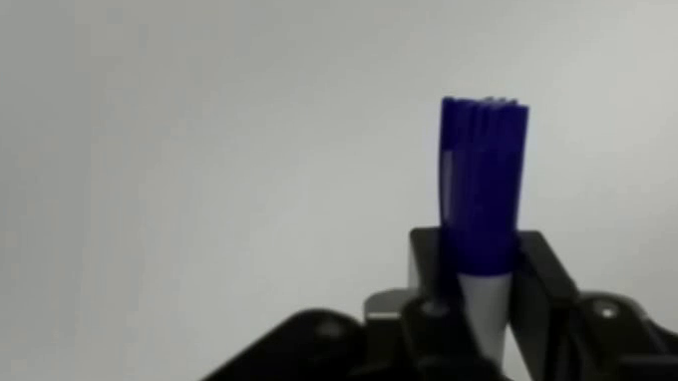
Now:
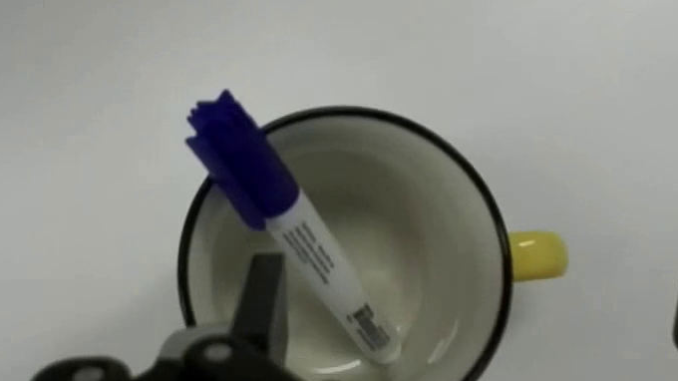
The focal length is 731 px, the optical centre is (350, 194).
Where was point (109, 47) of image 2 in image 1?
[143, 306]
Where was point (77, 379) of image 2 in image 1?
on the gripper
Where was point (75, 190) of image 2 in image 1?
out of view
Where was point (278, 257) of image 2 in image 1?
on the gripper
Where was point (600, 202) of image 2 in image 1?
out of view
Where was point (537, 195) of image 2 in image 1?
out of view
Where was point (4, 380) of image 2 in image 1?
out of view
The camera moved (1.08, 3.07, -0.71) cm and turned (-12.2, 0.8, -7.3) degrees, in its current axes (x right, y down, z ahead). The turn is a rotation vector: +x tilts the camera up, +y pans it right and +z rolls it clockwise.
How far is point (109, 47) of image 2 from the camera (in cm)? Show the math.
Same point in image 1: (143, 306)
Lens distortion: small
With the camera's turn undone = (143, 306) rotated by (12.2, -0.8, 7.3) degrees = (131, 122)
Shift in y = 122 - 47 = 75 px
Pixels from centre = 122 - 194 = -72 px
Depth = (focal length * move down - pixels from centre * move ahead) / shift = (731 * 3.07 - (-72) * (-0.71)) / 75 = (2244.17 - 51.12) / 75 = 2193.05 / 75 = 29.2 cm
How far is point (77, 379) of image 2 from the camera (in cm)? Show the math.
Same point in image 1: it moves with the camera, so can't triangulate
Depth by eye ≈ 10.6 cm
